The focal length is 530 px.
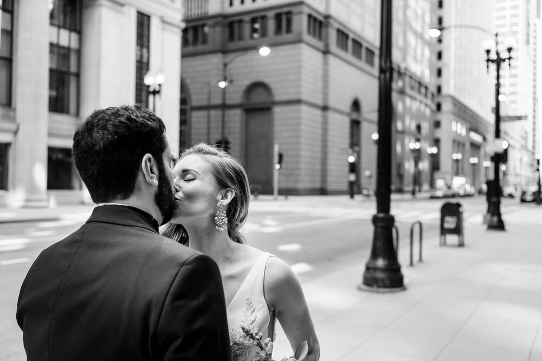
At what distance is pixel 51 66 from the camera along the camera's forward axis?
30594 millimetres

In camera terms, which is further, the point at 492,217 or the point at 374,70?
the point at 374,70

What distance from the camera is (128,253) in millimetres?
1554

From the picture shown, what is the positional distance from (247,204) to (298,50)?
52.9m

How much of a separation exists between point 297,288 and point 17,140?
28402mm

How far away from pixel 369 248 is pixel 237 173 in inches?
512

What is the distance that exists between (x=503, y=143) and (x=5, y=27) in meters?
24.9

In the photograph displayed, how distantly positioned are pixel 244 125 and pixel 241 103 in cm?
244

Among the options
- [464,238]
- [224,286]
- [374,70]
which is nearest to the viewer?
[224,286]

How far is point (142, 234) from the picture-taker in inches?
64.0

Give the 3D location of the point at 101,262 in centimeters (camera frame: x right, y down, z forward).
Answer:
(-50, 24, 157)

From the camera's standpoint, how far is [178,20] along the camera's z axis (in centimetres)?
3797

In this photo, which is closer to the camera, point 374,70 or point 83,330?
point 83,330

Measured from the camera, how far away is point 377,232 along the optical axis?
30.0 feet

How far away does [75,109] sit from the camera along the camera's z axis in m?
32.1

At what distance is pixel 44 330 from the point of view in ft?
5.36

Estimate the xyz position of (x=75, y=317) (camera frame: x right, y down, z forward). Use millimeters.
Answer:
(-575, 405, 1559)

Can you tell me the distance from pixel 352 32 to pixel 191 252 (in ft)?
213

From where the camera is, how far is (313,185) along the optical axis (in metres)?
56.4

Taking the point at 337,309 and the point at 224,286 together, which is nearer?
the point at 224,286

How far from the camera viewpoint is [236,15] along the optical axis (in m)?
57.8

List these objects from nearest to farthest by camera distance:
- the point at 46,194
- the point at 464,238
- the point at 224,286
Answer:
the point at 224,286 < the point at 464,238 < the point at 46,194

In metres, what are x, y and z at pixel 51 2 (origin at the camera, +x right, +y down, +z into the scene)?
(-12.46, -10.10, 30.08)
